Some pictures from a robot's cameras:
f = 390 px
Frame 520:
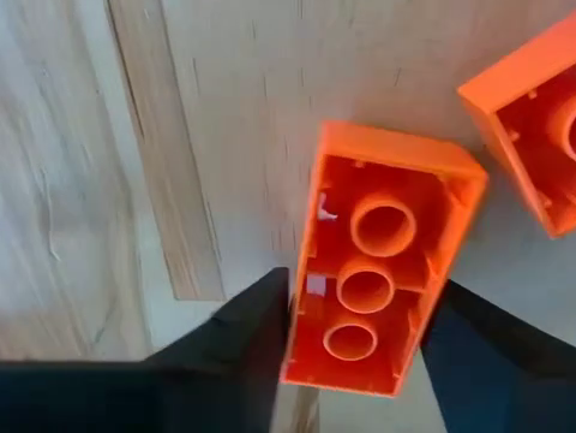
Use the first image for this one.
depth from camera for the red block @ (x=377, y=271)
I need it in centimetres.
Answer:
7.8
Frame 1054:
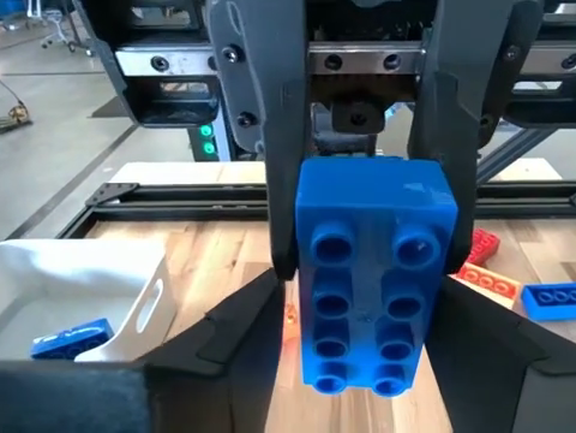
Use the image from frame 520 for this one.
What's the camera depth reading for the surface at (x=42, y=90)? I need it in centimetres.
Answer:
9.8
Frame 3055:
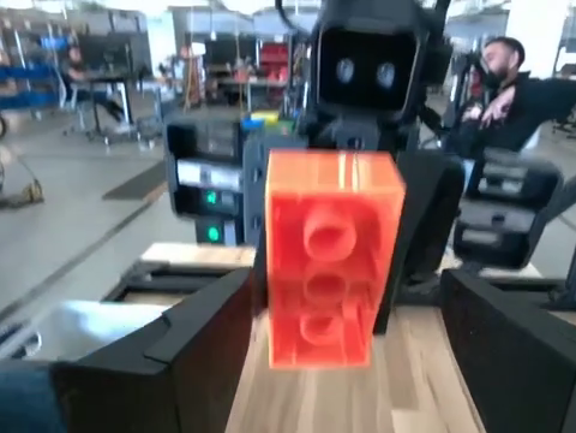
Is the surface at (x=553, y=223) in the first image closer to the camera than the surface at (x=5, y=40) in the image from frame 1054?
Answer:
yes
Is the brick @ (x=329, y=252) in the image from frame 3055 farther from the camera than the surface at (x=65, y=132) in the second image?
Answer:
no
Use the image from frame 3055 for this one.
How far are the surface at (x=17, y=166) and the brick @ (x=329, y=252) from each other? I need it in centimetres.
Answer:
493.0
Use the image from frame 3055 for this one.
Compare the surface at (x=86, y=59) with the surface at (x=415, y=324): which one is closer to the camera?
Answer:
surface at (x=415, y=324)
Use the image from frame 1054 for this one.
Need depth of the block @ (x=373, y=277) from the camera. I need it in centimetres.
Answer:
8.4
